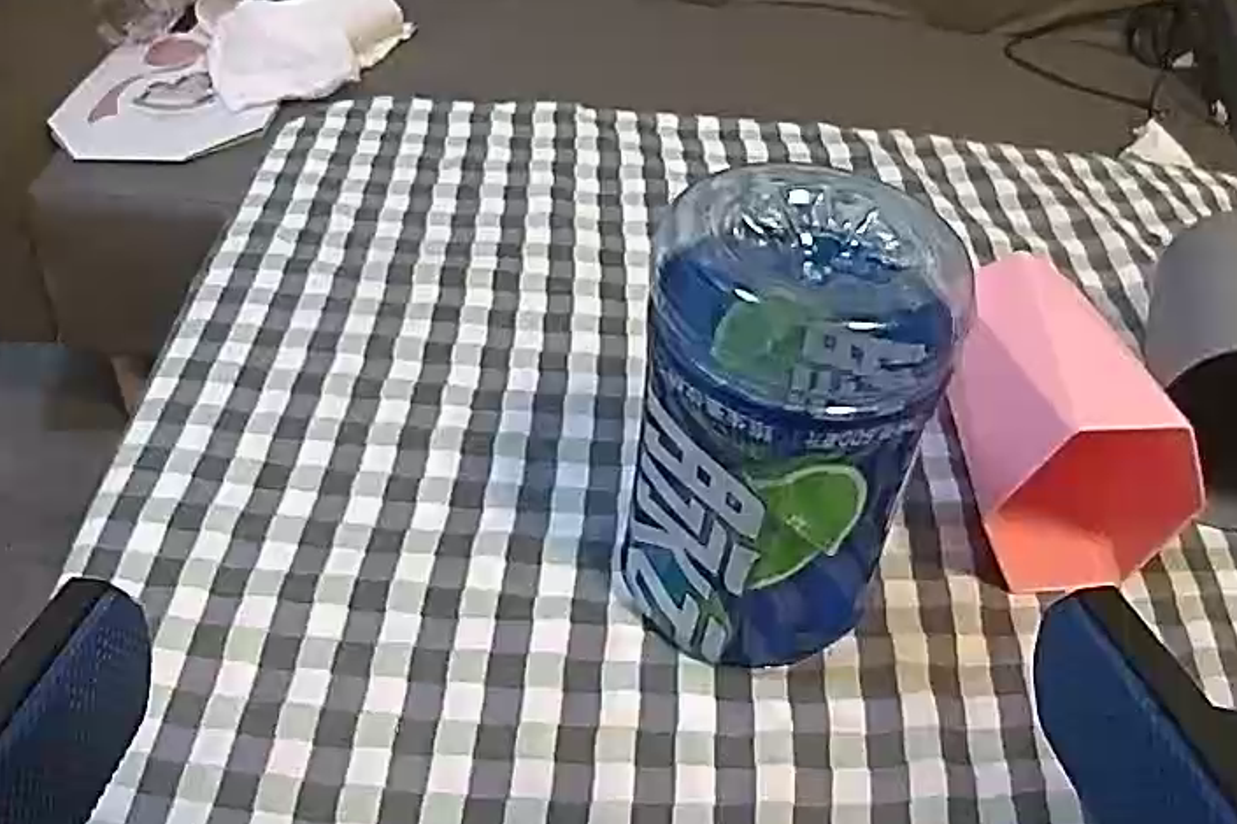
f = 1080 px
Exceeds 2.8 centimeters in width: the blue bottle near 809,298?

Yes

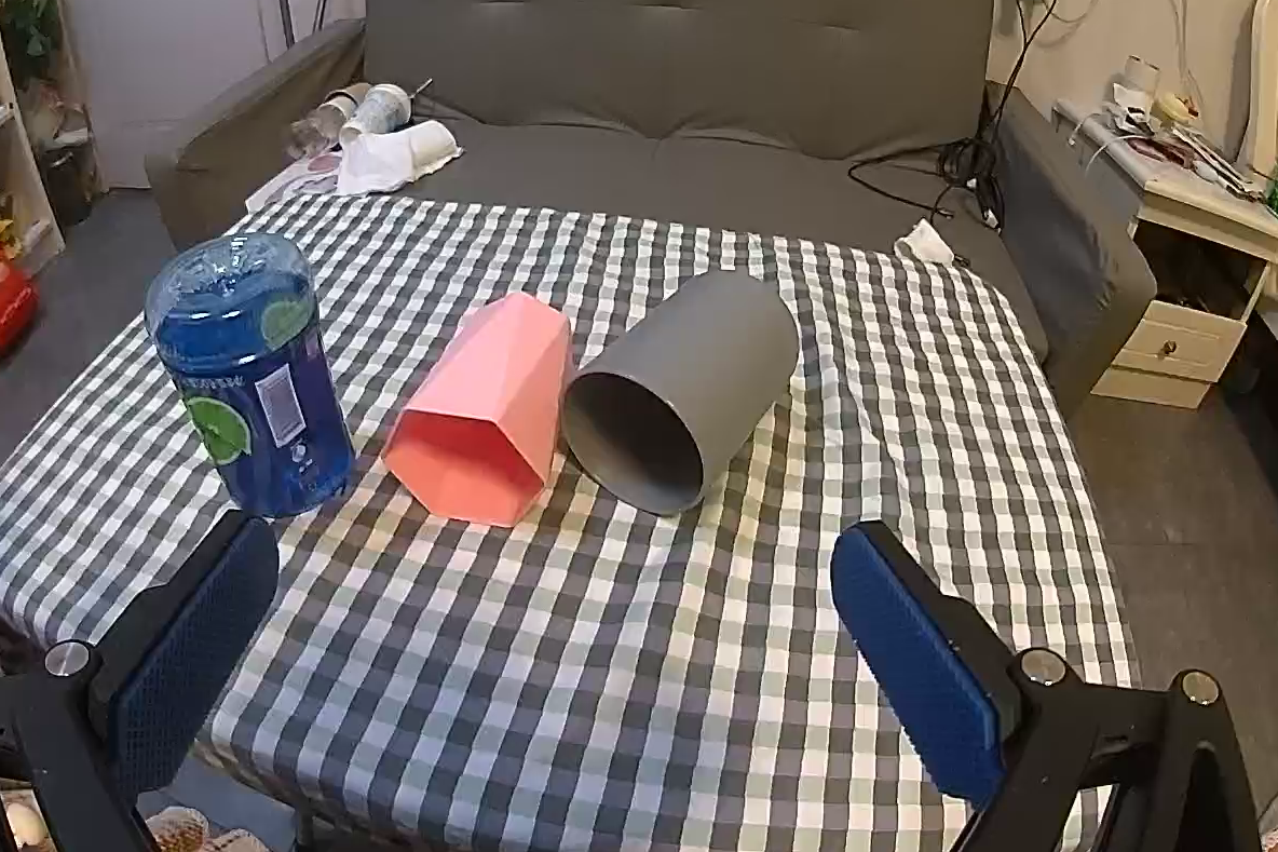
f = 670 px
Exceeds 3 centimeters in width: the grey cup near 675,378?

Yes

